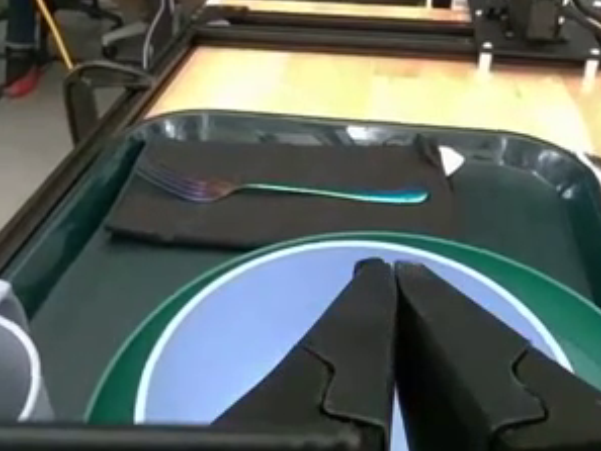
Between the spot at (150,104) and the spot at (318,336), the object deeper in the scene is the spot at (150,104).
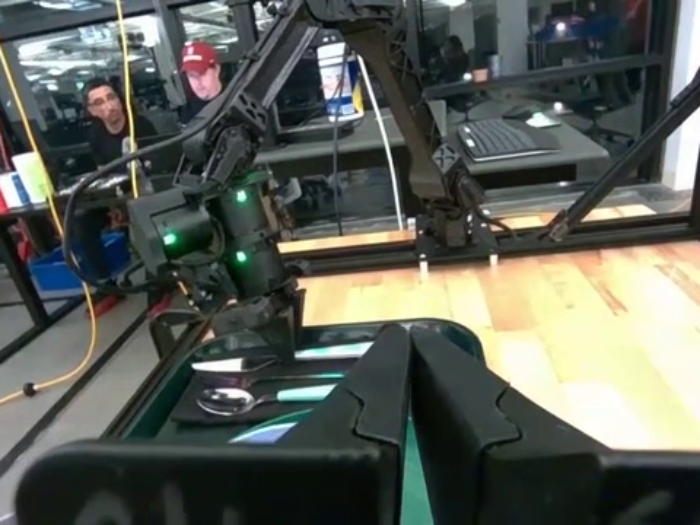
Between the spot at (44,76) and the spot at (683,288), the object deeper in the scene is the spot at (44,76).
